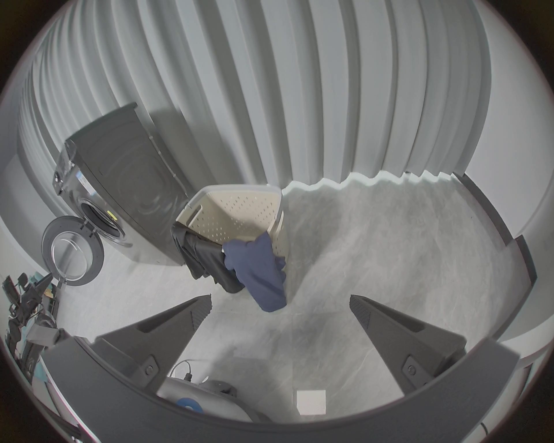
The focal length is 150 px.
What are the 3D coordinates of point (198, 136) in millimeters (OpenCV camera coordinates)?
(-454, -482, 725)

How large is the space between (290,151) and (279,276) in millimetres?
734

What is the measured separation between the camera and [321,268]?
2.115 feet

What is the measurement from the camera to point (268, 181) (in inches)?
41.08

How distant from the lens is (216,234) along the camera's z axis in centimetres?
70.2

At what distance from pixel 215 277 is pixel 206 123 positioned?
0.81m

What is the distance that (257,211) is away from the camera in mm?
635

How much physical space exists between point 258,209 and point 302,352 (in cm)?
59.0

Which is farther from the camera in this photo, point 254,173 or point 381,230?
point 254,173

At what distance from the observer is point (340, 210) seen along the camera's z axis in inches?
33.06

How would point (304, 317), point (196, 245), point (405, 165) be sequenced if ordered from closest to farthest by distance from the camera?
point (196, 245) < point (304, 317) < point (405, 165)

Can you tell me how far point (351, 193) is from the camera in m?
0.92

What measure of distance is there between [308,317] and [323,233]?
0.41 m

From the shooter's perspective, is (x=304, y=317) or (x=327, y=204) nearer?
(x=304, y=317)

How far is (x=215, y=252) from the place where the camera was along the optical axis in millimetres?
419

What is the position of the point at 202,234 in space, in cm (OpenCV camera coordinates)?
(-33.2, 6.3, 61.7)

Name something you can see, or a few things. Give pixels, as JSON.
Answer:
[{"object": "small white square", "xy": [311, 401]}]

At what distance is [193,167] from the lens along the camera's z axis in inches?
35.28
